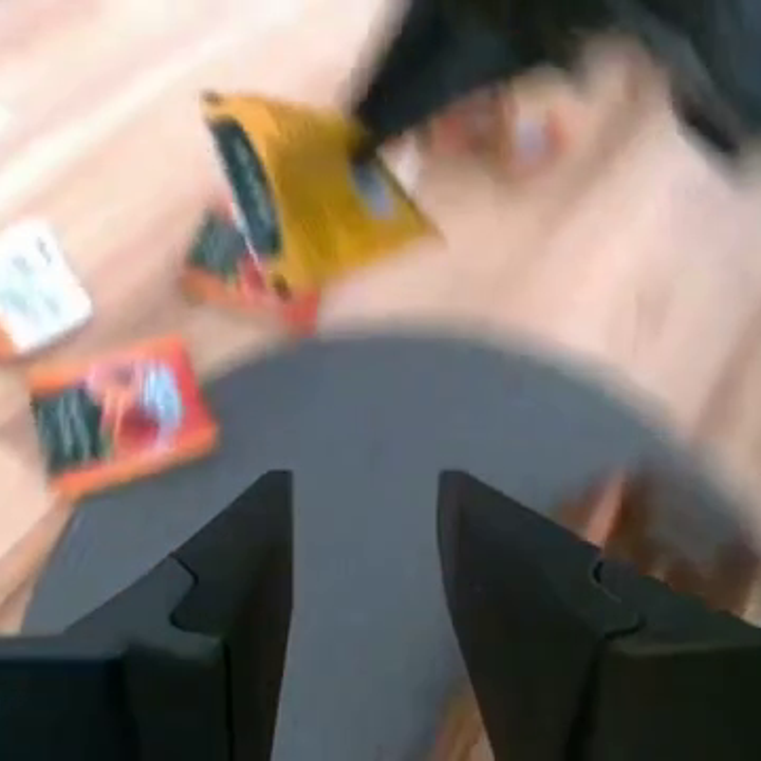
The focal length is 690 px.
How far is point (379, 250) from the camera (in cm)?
21.8
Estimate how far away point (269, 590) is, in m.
0.081
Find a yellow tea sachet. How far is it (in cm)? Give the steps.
Pixel: (330, 214)
Edges: (272, 99), (356, 267)
Size in pixels = √((356 − 272)² + (267 − 99)²) = 188 px
Actual size ≈ 5.5 cm
Distance from the camera = focal length × actual size / size in pixels = 690 × 5.5 / 188 = 20.2 cm
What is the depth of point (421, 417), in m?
0.349
